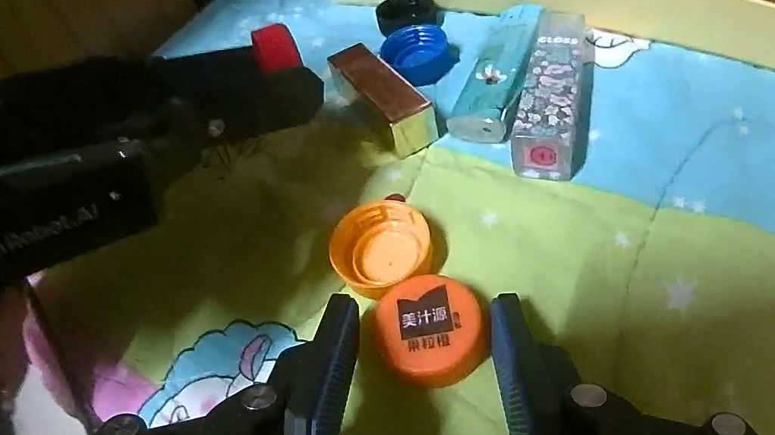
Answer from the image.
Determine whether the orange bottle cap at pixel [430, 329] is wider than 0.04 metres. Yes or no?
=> no
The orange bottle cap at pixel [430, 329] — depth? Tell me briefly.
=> From the lens, the orange bottle cap at pixel [430, 329] is about 0.116 metres away.
